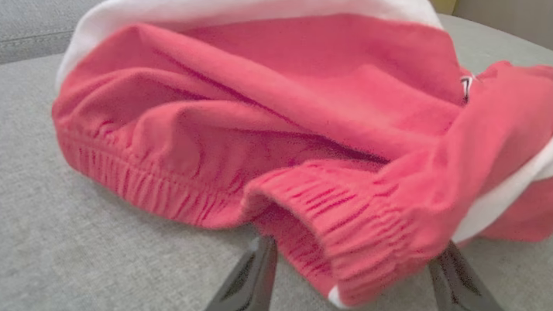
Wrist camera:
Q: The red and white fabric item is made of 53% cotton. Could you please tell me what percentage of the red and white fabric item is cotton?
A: The red and white fabric item is 53% cotton.
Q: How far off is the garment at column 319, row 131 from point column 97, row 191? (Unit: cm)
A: 9.6
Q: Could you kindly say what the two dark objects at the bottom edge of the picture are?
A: The gripper's fingers
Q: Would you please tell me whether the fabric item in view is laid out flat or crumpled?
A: It is crumpled.
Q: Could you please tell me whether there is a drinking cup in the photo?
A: No, there is no drinking cup in the photo.
